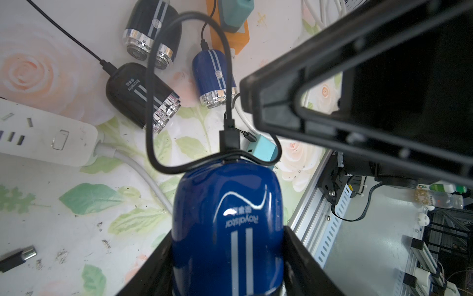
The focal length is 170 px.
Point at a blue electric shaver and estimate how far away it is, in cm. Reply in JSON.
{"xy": [228, 218], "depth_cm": 6.9}
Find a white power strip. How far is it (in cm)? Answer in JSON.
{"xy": [38, 133], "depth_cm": 14.5}
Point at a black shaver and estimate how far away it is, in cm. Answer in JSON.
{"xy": [138, 95], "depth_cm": 17.7}
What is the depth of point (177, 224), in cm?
7.2
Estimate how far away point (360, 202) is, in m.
0.41
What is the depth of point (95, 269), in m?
0.18
